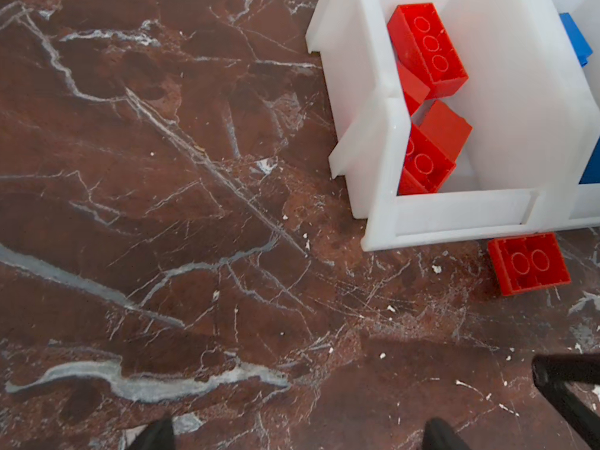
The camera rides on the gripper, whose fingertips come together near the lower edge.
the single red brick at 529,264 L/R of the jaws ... right
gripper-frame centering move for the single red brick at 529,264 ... 0.145 meters right, 0.049 meters down
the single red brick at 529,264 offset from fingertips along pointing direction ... 0.143 meters
